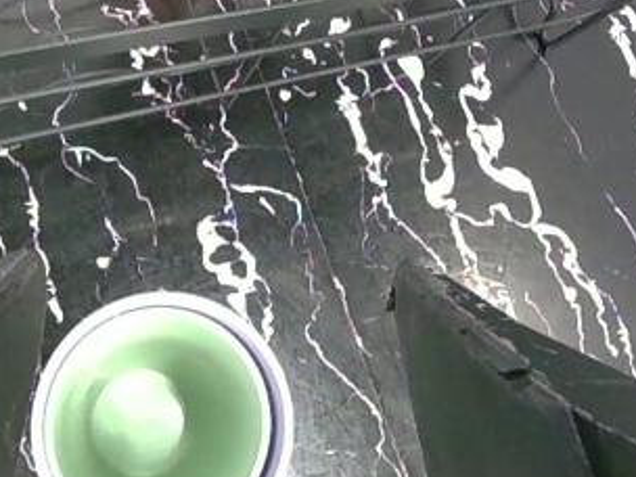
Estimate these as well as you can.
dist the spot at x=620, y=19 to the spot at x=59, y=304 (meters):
0.38
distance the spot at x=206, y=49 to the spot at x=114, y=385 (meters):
0.20
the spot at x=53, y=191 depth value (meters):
0.40
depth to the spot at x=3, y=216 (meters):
0.39
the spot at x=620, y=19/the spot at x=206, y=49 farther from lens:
spot at x=620, y=19
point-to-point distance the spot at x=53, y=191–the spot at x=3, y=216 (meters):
0.03
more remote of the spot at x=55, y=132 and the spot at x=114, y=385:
spot at x=55, y=132
